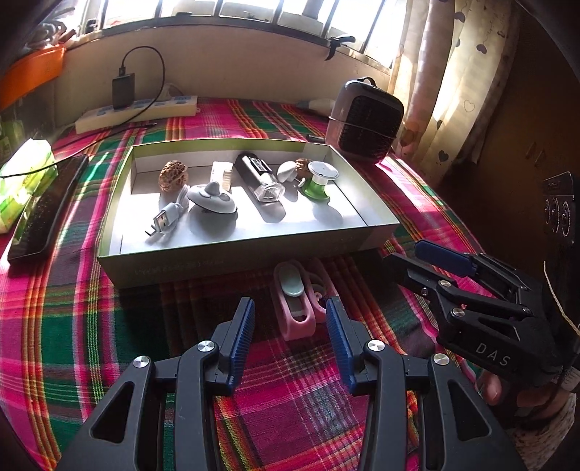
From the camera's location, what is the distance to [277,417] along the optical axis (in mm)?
101

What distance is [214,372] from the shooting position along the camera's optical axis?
68 mm

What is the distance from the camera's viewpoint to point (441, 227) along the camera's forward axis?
0.986 feet

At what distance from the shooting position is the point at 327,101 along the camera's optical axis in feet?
1.507

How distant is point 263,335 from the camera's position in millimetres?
134

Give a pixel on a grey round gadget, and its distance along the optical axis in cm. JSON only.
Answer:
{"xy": [212, 203], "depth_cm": 16.6}

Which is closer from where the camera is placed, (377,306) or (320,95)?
(377,306)

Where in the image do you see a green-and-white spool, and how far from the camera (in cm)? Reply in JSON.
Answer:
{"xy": [318, 181], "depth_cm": 22.9}

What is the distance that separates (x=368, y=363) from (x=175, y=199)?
0.198m

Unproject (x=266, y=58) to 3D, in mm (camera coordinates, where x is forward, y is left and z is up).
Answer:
(394, 55, 451)

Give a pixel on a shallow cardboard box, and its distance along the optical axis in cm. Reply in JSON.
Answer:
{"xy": [232, 270], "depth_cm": 15.1}

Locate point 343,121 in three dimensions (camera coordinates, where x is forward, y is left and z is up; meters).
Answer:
(0.288, -0.080, 0.185)

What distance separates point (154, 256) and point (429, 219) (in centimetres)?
35.7

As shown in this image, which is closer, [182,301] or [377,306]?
[182,301]

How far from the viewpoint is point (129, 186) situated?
0.169 m

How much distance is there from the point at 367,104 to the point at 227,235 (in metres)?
0.274

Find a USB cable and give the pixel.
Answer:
(169, 217)

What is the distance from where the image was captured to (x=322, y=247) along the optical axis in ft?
0.559

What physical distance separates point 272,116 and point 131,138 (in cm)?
28.3

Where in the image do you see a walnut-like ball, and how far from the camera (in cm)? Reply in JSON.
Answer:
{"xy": [173, 175], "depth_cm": 17.3}

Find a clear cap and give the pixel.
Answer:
(269, 191)

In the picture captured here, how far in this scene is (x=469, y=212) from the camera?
756mm

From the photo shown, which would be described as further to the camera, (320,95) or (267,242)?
(320,95)
